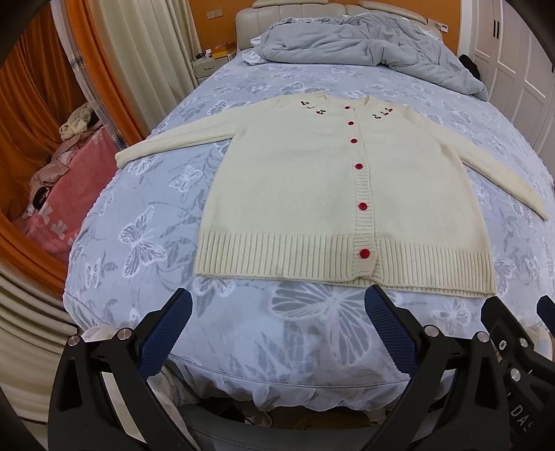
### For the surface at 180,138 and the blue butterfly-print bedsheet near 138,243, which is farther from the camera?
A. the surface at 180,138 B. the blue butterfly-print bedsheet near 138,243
A

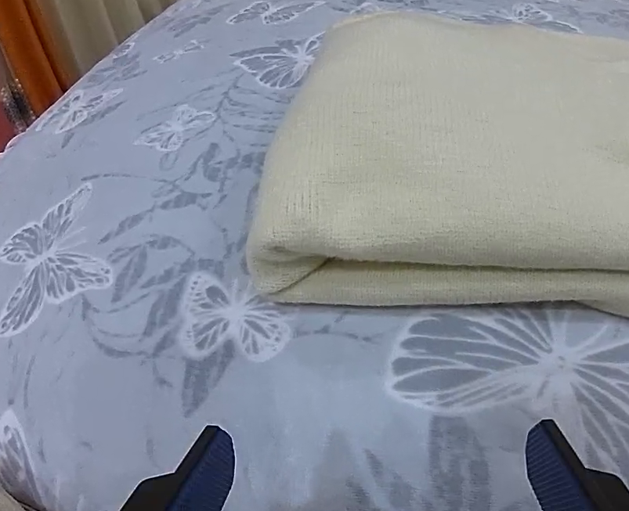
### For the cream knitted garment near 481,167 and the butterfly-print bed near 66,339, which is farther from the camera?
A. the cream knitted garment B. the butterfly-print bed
B

